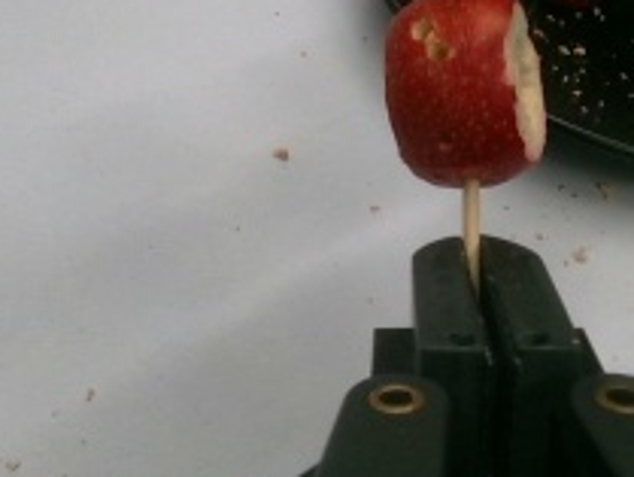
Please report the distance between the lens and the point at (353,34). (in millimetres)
It's roughly 232 mm from the lens.
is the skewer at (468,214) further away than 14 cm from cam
nope
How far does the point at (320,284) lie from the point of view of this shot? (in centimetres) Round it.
Roughly 17 cm.
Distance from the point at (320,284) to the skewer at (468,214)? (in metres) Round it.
Just about 0.07 m.
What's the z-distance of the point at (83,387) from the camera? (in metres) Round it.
Estimated at 0.15 m.
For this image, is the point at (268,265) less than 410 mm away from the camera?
yep
